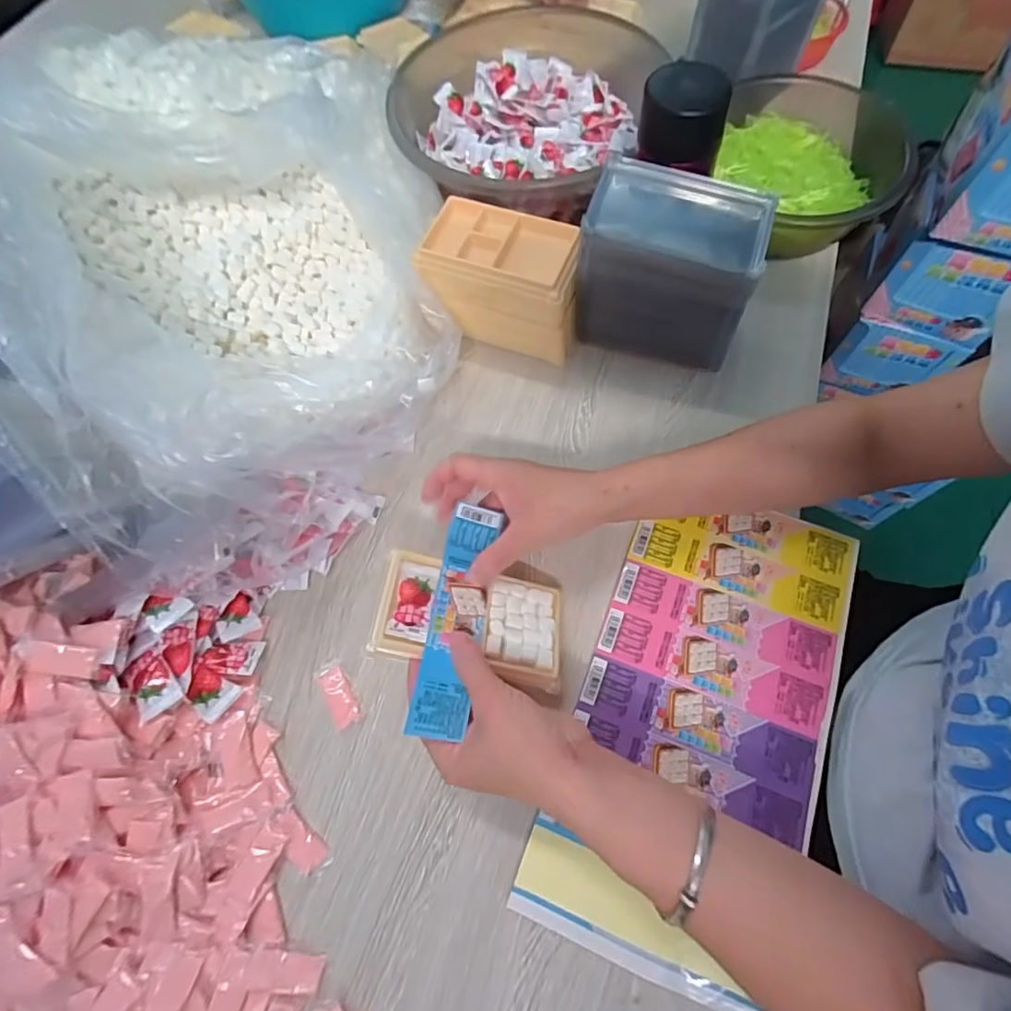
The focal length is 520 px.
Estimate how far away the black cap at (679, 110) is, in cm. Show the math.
Edges: (694, 61), (670, 168)
Actual size: about 8.8 cm
Size in the image = sqrt((694 - 670)^2 + (168 - 61)^2) = 110 px
Distance = focal length * actual size / size in the image = 520 * 8.8 / 110 = 41.6 cm
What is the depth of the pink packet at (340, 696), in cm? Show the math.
Edges: (326, 666), (351, 726)
Actual size: about 4.9 cm
Size in the image = sqrt((351 - 326)^2 + (726 - 666)^2) = 65 px
Distance = focal length * actual size / size in the image = 520 * 4.9 / 65 = 39.2 cm
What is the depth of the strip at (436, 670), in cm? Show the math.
Edges: (483, 504), (431, 741)
Actual size: about 16.8 cm
Size in the image = sqrt((483 - 431)^2 + (741 - 504)^2) = 243 px
Distance = focal length * actual size / size in the image = 520 * 16.8 / 243 = 36.0 cm
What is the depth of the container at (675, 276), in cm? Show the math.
Edges: (691, 174), (644, 358)
Actual size: about 16.6 cm
Size in the image = sqrt((691 - 644)^2 + (358 - 174)^2) = 190 px
Distance = focal length * actual size / size in the image = 520 * 16.6 / 190 = 45.4 cm
